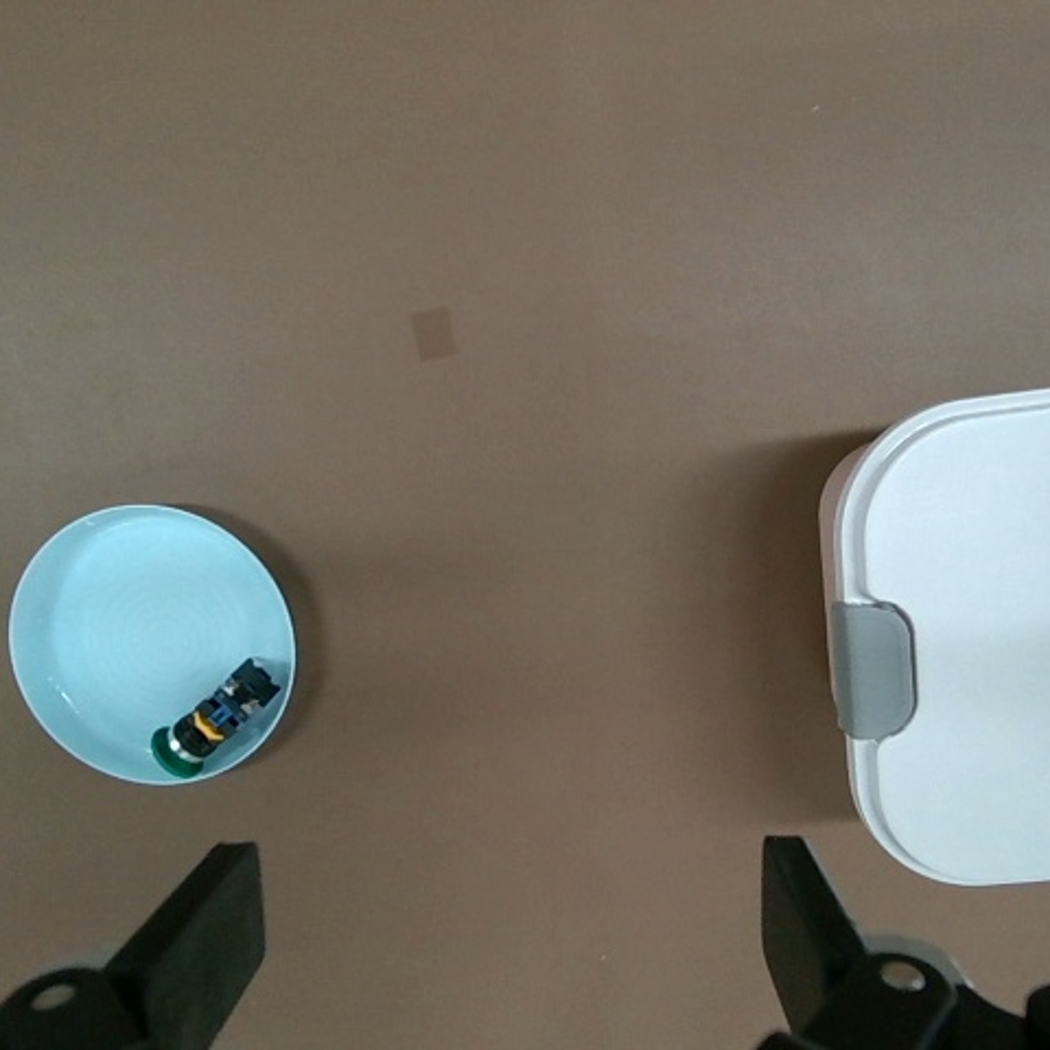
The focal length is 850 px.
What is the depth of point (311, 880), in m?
0.58
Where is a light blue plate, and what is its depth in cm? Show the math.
Pixel: (143, 602)
Opposite edges: (9, 645), (294, 645)
Span in the image = 294 − 9 = 285 px
Physical span ≈ 18.9 cm
Depth = focal length × physical span ÷ span in the image = 850 × 18.9 ÷ 285 = 56.4 cm
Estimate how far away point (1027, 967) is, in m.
0.58
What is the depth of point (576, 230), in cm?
51.5
